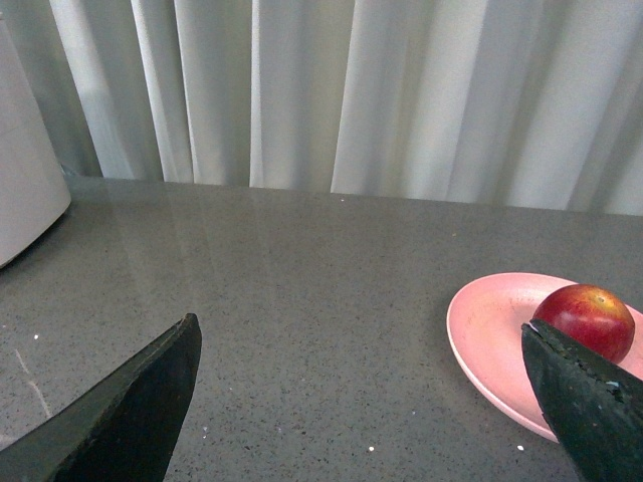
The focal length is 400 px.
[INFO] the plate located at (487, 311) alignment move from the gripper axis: 7.1 inches right, 8.7 inches down
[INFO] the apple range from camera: 14.4 inches
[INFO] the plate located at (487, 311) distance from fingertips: 15.7 inches
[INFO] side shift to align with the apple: 9.3 inches right
